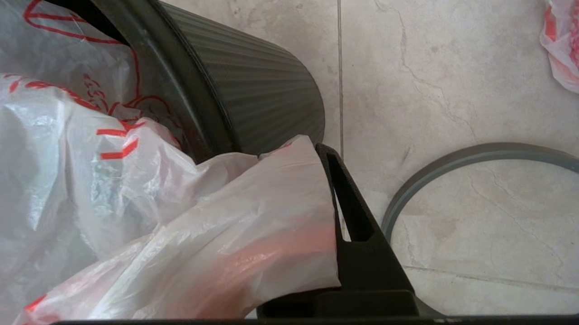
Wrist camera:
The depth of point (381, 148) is 0.33m.
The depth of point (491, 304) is 0.33m.
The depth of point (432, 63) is 0.29m.
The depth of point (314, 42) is 0.32m.
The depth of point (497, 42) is 0.26m.
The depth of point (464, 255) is 0.32m.
